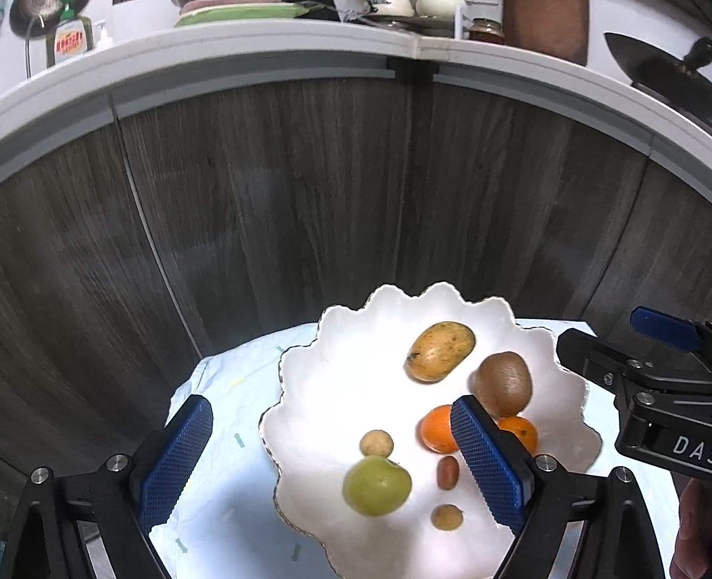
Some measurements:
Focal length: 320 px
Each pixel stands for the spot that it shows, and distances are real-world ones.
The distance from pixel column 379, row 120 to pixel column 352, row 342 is 0.352 m.
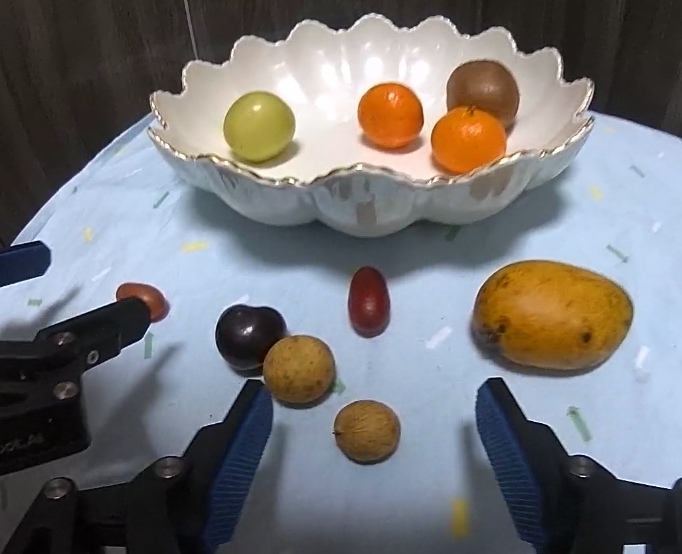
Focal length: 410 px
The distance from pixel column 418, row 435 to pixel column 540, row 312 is 0.064 m.
